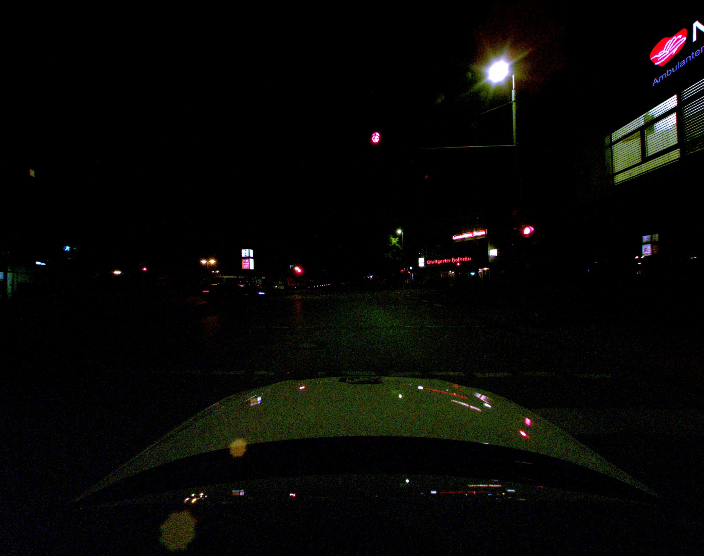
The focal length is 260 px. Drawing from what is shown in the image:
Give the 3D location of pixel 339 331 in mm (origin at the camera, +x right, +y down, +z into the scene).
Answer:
(-494, 1587, 7653)

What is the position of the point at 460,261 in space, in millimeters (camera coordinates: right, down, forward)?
(12016, -1700, 30537)

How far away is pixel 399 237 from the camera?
40.1 meters

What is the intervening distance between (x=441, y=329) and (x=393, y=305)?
6.99m

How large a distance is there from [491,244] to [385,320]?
94.9 ft

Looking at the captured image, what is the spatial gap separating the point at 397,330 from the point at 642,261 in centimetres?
1477

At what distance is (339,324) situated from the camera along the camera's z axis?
28.5 ft

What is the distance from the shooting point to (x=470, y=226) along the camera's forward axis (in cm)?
3487

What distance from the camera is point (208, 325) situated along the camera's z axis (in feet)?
30.2

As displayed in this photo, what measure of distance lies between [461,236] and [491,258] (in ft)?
16.4

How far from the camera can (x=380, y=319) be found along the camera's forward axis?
9779 millimetres

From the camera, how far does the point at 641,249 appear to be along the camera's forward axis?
13.5m

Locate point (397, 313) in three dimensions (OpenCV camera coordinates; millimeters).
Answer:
(1803, 1611, 11604)

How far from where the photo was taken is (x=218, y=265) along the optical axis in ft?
98.3

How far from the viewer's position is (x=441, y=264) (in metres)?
38.1

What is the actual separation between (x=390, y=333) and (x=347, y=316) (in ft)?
11.9

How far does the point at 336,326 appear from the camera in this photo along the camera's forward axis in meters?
8.45
